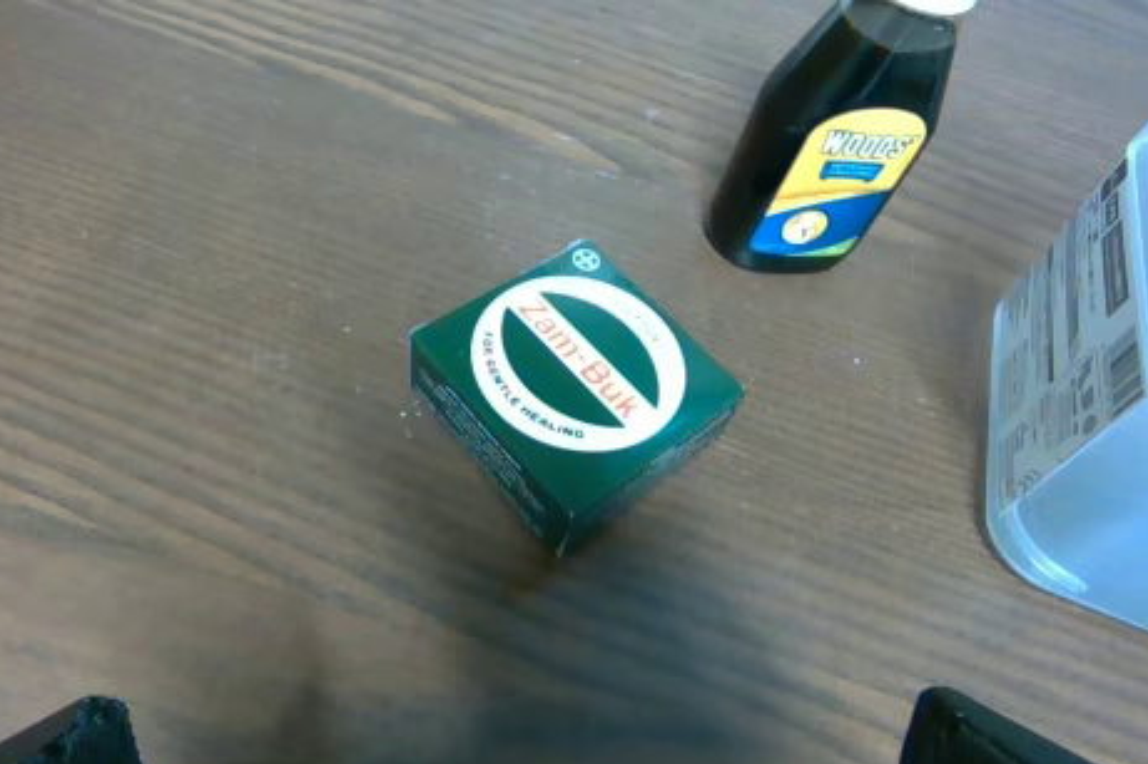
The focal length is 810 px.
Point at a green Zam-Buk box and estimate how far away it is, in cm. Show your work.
Position in the image: (564, 377)
Edges: (496, 289), (655, 481)
Span in pixels = sqrt((655 - 496)^2 + (481 - 289)^2) = 249 px
Real span: about 6.6 cm
Depth = focal length * real span / span in pixels = 810 * 6.6 / 249 = 21.5 cm
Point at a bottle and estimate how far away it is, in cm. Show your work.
Position in the image: (840, 125)
Edges: (760, 92), (915, 159)
Span in pixels = sqrt((915 - 760)^2 + (159 - 92)^2) = 169 px
Real span: about 5.0 cm
Depth = focal length * real span / span in pixels = 810 * 5.0 / 169 = 24.0 cm
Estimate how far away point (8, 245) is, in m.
0.24
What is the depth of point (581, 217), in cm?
27.3
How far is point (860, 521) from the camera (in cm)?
22.6
